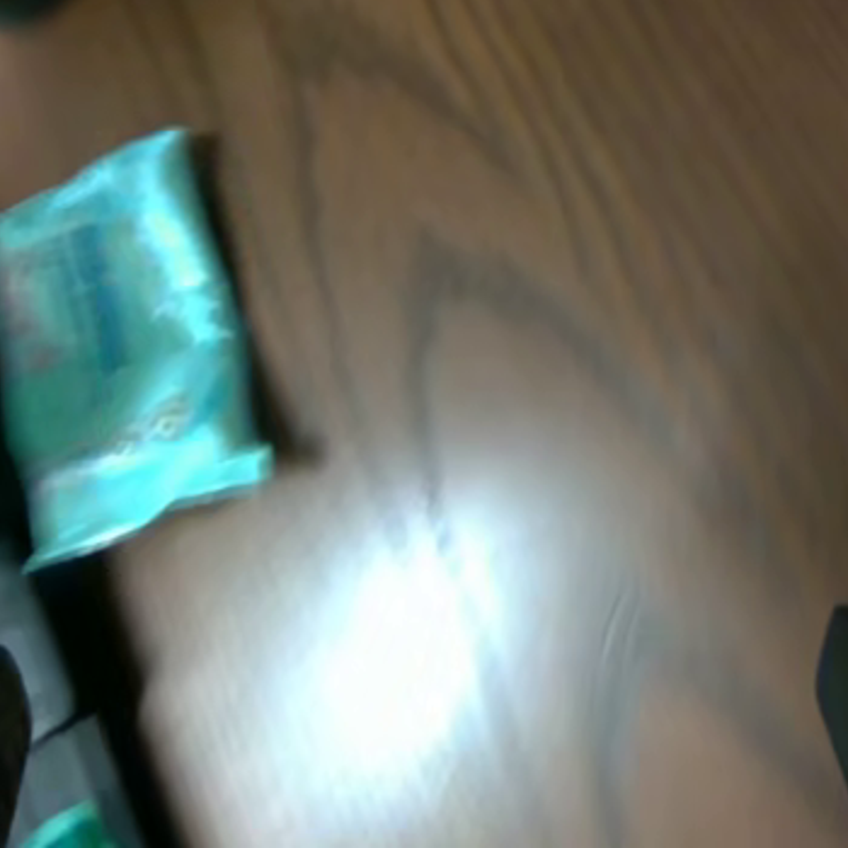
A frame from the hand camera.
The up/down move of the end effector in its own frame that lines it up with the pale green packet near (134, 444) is 37 mm down.
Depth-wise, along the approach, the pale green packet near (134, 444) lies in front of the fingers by 139 mm.
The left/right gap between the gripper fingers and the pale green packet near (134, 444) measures 81 mm to the left.
